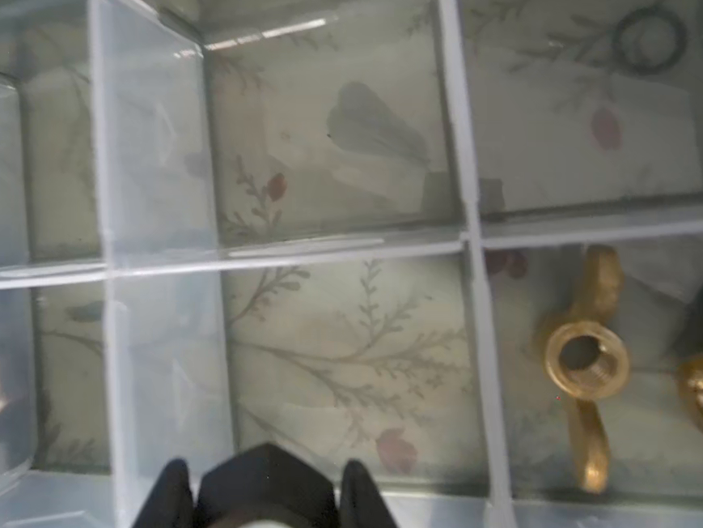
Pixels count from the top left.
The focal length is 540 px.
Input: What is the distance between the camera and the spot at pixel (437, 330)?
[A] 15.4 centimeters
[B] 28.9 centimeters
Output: A
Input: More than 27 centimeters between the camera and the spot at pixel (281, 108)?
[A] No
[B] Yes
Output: A
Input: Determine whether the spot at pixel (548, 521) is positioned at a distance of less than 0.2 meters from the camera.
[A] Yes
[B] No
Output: A
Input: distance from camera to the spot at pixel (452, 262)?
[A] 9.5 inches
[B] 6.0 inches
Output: B
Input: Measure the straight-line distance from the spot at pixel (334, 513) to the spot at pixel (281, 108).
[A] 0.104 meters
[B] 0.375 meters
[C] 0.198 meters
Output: A
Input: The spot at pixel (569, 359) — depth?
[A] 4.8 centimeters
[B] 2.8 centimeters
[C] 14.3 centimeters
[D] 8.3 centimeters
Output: C
